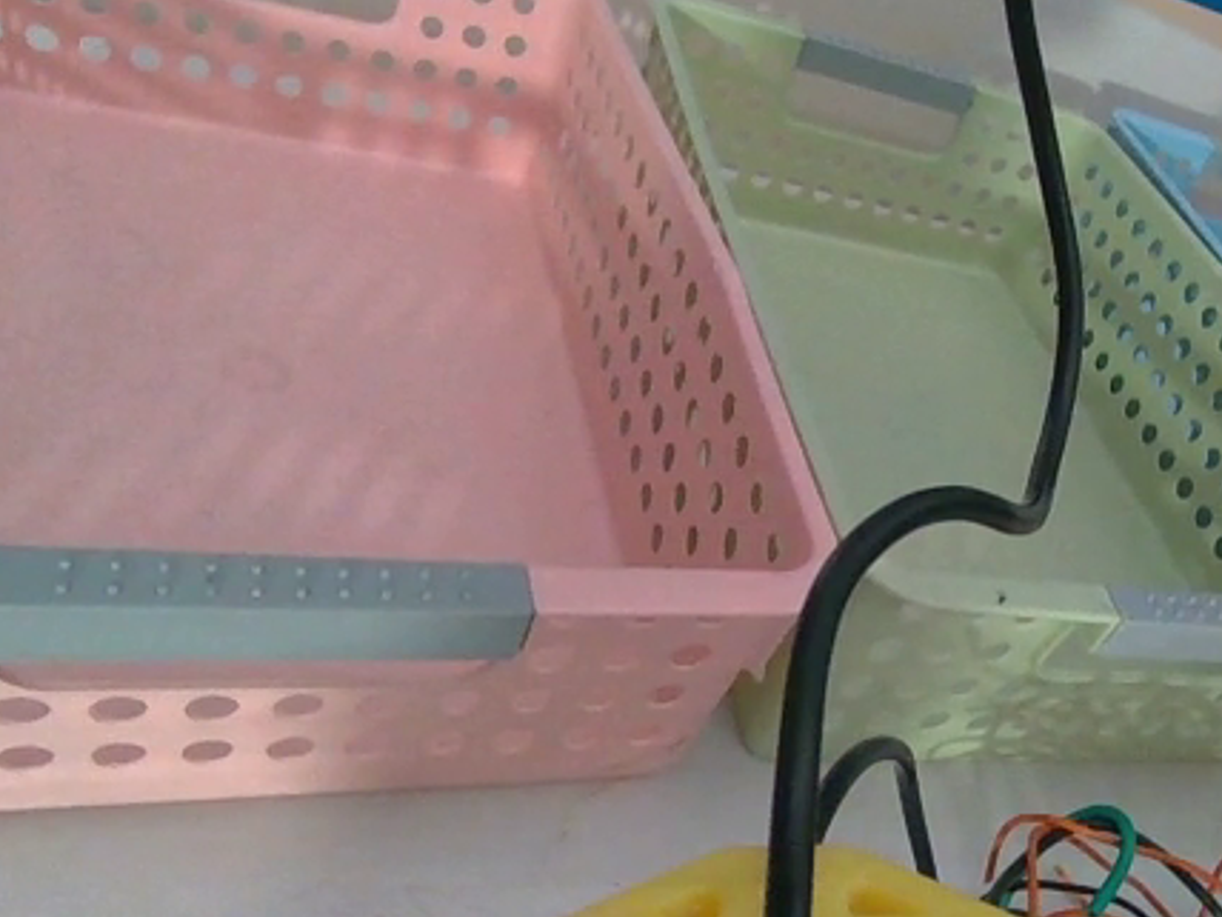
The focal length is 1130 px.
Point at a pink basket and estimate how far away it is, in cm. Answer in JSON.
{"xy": [326, 435], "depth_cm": 30.5}
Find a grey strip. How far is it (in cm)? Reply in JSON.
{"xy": [41, 601], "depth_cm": 15.4}
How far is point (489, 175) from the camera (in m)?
0.43
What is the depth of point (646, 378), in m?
0.32
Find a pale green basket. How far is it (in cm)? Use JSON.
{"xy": [975, 624], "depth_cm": 23.9}
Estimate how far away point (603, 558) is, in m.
0.31
